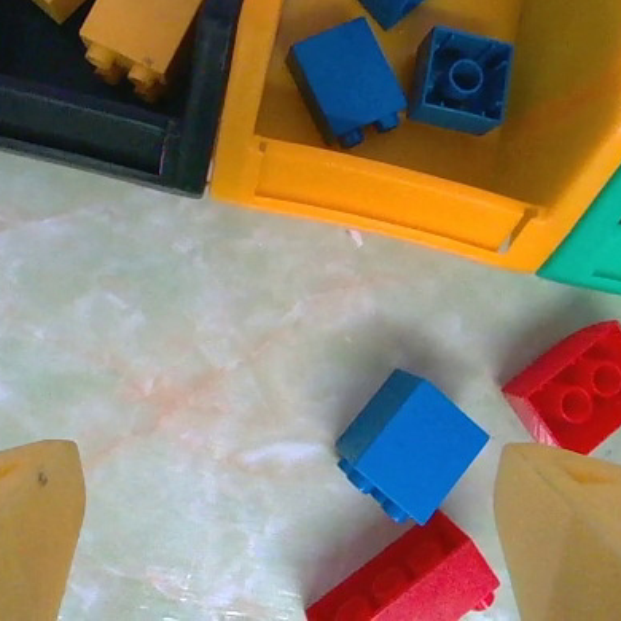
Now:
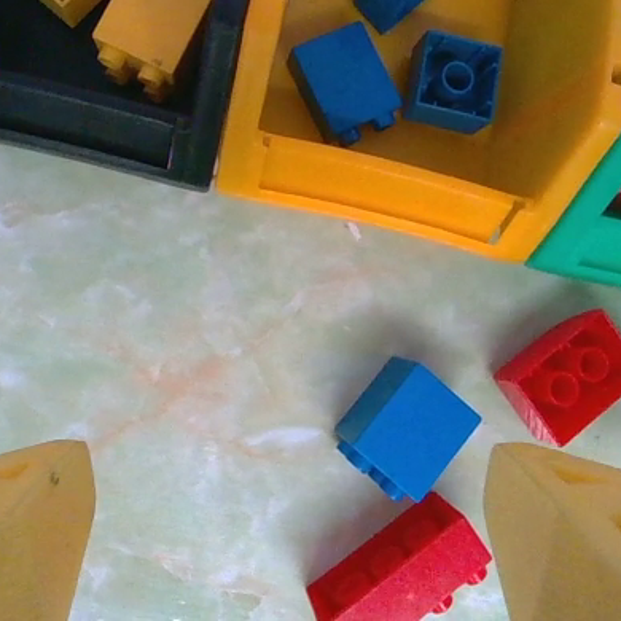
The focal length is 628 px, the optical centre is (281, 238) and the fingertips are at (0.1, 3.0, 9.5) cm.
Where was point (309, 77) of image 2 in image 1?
[309, 75]
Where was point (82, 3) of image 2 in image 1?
out of view
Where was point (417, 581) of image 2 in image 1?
[422, 606]
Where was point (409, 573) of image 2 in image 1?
[413, 598]
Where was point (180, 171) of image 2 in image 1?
[172, 176]
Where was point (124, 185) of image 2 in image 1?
[115, 190]
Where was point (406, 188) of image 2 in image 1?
[410, 195]
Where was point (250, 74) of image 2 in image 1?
[245, 73]
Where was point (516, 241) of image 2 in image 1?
[527, 250]
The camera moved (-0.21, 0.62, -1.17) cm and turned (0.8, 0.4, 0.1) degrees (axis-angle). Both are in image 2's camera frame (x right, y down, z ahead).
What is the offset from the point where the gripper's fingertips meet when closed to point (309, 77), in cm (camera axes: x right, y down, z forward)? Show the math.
Match in image 1: (309, 75)
Lens distortion: small
With the camera's turn undone = (309, 75) rotated by (-0.8, -0.4, -0.1) degrees = (304, 84)
Parallax in y = 84 − 77 = 7 px, too small to triangulate
Depth ≈ 24.3 cm
Right of the camera = (x − centre x) × depth ÷ focal length = (309 − 281) × 24.3 ÷ 628 = 1.1 cm
Down from the camera = (y − centre y) × depth ÷ focal length = (77 − 238) × 24.3 ÷ 628 = -6.2 cm
From the fingertips = (right, down, depth) − fingertips = (1.1, -6.2, 24.3) − (0.1, 3.0, 9.5) = (1.0, -9.2, 14.8) cm
Between the fingers? no
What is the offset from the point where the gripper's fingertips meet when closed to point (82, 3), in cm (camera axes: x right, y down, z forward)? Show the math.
Match in image 1: out of view, so can't triangulate
Depth ≈ 23.9 cm
Right of the camera = (x − centre x) × depth ÷ focal length = (82 − 281) × 23.9 ÷ 628 = -7.6 cm
Down from the camera = (y − centre y) × depth ÷ focal length = (3 − 238) × 23.9 ÷ 628 = -8.9 cm
From the fingertips = (right, down, depth) − fingertips = (-7.6, -8.9, 23.9) − (0.1, 3.0, 9.5) = (-7.7, -11.9, 14.4) cm
Between the fingers? no
